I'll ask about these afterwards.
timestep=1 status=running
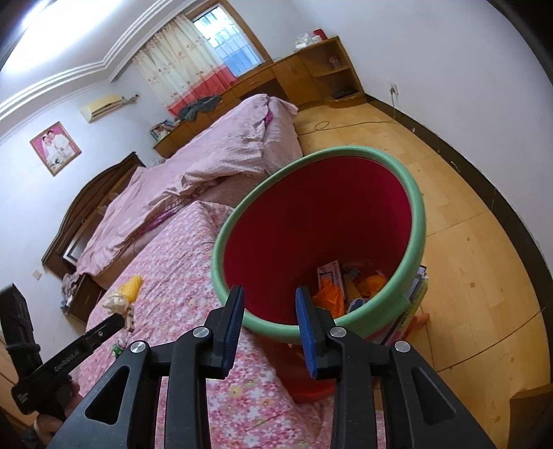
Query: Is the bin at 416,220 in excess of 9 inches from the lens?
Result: no
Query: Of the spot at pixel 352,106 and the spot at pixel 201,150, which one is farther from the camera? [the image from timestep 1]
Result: the spot at pixel 352,106
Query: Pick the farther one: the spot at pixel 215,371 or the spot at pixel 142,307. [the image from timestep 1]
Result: the spot at pixel 142,307
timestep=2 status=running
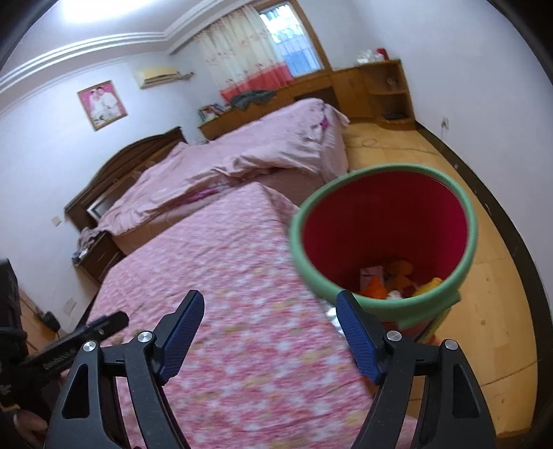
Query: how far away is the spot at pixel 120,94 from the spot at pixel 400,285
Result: 131.6 inches
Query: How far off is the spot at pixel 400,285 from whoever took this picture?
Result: 15.1 inches
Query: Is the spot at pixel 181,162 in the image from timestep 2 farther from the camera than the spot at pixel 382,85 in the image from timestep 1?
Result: yes
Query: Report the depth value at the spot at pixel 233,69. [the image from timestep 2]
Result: 103.6 inches
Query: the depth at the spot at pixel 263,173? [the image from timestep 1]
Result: 28.7 inches
